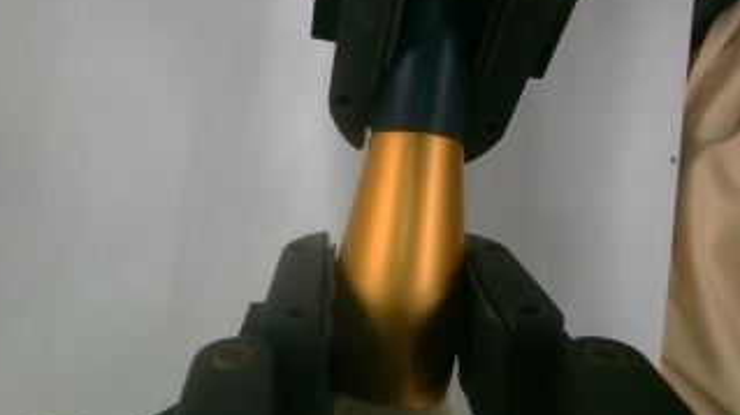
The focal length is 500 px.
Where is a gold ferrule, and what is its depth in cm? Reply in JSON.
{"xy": [395, 307], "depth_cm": 7.4}
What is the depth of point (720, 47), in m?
0.238
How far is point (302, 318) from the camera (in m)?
0.068
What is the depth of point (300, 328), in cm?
6.7
